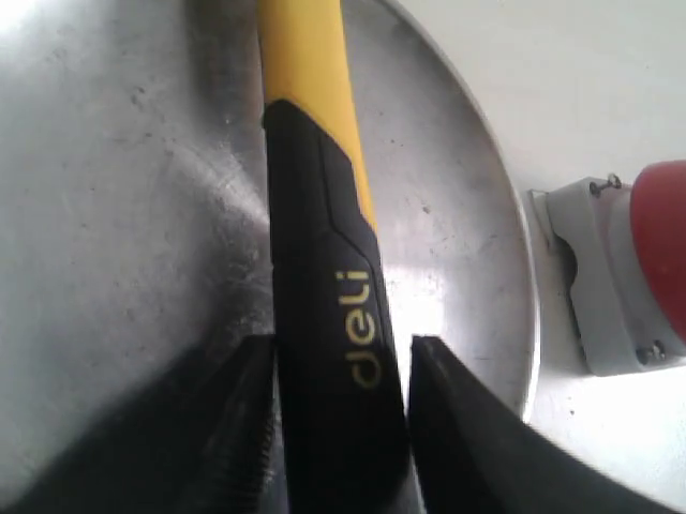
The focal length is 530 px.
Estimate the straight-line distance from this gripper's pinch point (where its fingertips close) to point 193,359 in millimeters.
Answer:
38

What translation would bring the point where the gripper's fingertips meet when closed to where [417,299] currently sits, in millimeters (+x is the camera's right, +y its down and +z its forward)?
(24, -10, 58)

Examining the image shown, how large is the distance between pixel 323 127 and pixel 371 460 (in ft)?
0.24

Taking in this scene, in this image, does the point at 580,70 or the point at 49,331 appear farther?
the point at 580,70

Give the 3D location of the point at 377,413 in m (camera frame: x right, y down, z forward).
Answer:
(0.007, 0.035, 0.104)

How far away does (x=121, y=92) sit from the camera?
5.25 inches

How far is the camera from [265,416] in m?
0.10

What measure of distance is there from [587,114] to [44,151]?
0.27 metres

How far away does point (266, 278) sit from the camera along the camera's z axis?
0.480 feet

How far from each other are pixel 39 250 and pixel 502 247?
0.15 m

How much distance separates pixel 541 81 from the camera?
0.27m

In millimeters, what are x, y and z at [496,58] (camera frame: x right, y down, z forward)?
(74, -83, 251)

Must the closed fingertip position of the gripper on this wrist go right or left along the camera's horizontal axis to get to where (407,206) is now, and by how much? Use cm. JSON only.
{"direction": "right", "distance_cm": 2.2}

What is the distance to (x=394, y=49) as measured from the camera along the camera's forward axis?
0.625 ft

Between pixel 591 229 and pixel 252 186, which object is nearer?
pixel 252 186

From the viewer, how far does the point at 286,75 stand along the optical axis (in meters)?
0.13

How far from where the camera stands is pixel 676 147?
0.35 metres

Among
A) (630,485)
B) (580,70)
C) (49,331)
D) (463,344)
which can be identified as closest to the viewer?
(49,331)

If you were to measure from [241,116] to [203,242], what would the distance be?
0.04 meters

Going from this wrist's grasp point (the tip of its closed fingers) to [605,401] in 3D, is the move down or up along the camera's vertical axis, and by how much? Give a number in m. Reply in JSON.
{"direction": "down", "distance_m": 0.040}

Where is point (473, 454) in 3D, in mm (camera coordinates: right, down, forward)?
(18, 30, 73)

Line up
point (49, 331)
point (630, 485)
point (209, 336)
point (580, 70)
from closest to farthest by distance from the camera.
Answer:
1. point (49, 331)
2. point (209, 336)
3. point (630, 485)
4. point (580, 70)

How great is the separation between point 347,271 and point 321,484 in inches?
1.62

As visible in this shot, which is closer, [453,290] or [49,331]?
[49,331]

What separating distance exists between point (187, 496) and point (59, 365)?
0.07m

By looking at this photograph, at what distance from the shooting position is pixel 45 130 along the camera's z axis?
120 mm

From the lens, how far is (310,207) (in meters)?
0.12
